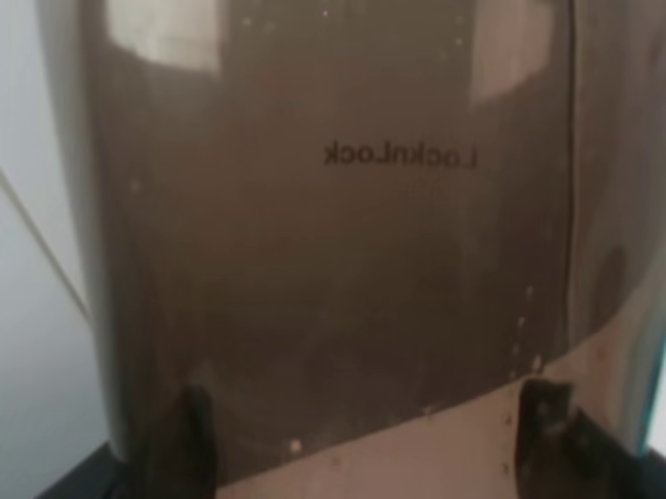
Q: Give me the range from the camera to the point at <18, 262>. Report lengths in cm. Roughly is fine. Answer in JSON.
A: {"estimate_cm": 44}
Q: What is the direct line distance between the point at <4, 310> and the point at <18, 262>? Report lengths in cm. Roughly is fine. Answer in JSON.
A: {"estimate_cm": 4}
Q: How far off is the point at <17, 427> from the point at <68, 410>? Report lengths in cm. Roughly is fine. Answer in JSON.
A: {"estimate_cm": 4}
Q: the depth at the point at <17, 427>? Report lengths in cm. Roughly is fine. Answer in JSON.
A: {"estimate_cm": 50}
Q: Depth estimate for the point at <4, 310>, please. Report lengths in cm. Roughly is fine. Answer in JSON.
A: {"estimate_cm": 45}
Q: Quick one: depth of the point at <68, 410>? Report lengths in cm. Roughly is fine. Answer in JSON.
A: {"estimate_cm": 50}
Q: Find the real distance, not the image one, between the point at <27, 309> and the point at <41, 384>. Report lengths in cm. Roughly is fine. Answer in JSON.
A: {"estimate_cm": 7}
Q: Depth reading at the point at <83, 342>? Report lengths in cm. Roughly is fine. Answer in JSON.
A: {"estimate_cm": 48}
